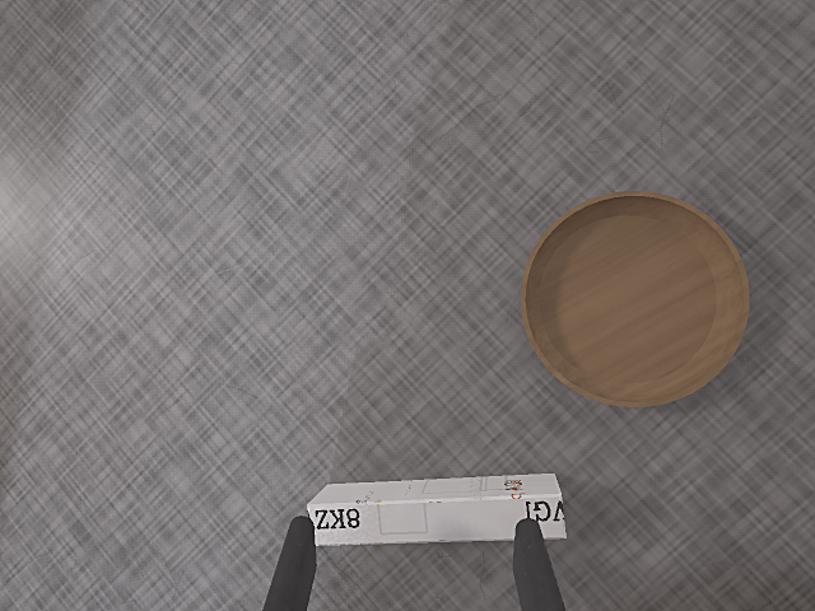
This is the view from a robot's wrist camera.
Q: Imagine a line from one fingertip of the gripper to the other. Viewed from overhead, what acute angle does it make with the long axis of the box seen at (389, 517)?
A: 6 deg
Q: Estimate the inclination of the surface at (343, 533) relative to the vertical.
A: 90 deg
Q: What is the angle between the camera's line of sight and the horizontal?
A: 80 deg
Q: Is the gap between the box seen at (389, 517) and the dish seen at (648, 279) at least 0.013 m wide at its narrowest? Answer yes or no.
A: Yes
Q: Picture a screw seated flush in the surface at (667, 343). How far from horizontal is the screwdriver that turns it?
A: 90 deg
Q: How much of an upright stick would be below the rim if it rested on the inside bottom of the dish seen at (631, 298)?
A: 0.008 m
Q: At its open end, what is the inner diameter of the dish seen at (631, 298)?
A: 0.064 m
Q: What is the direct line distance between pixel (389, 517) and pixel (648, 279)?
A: 0.112 m
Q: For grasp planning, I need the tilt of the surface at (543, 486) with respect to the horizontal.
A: 90 deg
